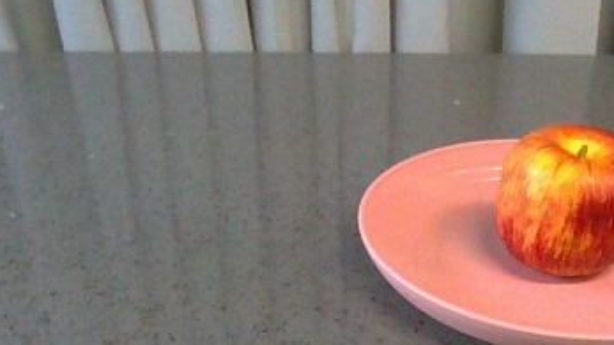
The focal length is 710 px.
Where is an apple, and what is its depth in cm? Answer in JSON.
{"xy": [572, 199], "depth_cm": 30.2}
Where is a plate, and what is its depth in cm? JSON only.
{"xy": [441, 253], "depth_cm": 35.3}
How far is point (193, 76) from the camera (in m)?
0.633
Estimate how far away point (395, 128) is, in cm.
53.0
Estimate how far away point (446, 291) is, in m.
0.324
